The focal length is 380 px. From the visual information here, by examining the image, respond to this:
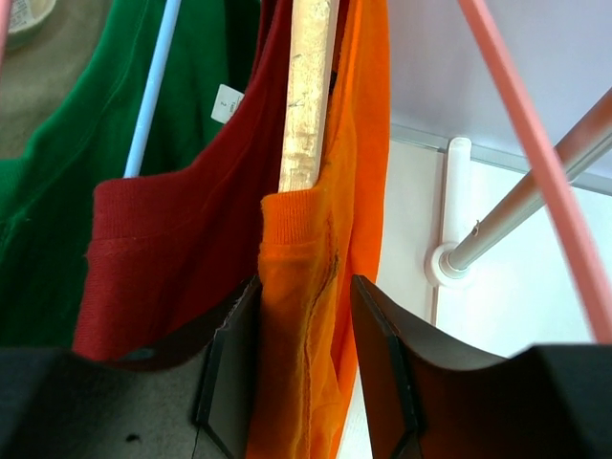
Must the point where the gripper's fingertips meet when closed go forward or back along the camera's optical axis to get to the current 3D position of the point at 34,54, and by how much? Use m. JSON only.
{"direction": "forward", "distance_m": 0.075}

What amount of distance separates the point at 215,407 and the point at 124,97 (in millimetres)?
160

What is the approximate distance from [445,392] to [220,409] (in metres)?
0.053

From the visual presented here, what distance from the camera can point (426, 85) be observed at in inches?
18.75

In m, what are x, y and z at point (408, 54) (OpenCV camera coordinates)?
(0.118, -0.213, 0.444)

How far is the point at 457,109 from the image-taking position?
0.497 meters

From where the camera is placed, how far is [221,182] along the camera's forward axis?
6.22 inches

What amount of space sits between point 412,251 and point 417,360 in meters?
0.434

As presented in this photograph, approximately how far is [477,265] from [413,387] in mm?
457

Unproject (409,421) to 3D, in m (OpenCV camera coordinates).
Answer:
(0.017, 0.033, 0.065)

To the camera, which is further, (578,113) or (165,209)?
(578,113)

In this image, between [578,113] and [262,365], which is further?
[578,113]

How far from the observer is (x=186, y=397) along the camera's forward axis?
6.1 cm

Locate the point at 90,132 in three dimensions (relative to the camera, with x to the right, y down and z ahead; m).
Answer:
(-0.094, -0.043, 0.159)

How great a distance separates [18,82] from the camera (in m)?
0.220

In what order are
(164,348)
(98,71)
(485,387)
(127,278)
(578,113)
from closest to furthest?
(485,387) < (164,348) < (127,278) < (98,71) < (578,113)

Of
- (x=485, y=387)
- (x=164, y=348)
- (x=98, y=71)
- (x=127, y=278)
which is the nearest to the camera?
(x=485, y=387)

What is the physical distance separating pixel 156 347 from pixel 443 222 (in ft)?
1.474

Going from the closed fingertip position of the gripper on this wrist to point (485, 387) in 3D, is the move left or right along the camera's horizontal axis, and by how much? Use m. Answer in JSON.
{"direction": "right", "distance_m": 0.022}

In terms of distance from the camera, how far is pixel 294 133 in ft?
0.391

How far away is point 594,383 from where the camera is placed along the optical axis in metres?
0.032

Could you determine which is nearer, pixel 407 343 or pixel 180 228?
pixel 407 343

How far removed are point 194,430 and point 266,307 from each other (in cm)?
5.7

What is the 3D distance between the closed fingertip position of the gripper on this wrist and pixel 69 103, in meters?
0.120

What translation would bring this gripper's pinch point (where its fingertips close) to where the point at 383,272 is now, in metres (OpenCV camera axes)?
(0.095, 0.029, 0.325)

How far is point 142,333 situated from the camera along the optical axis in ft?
0.391

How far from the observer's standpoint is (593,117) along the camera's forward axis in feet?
0.618
